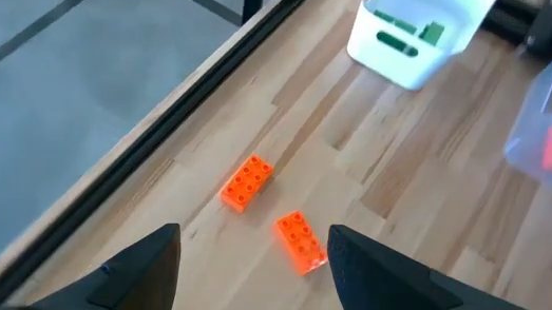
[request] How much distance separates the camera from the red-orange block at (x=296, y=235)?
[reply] Roughly 0.371 metres.
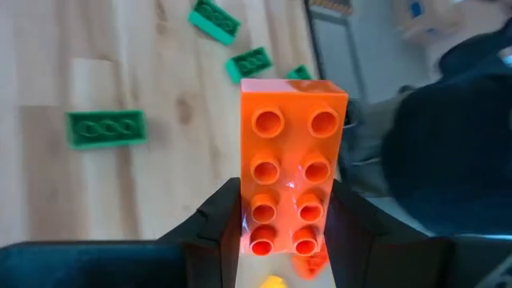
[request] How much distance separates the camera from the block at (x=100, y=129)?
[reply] Roughly 0.242 metres.
